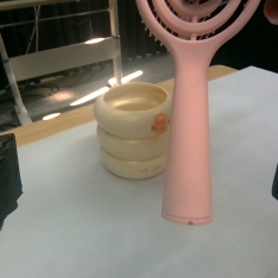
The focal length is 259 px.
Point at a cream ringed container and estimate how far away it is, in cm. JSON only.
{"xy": [134, 128], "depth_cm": 28.3}
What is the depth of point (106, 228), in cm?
27.5
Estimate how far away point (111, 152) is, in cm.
31.9
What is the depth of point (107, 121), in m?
0.295
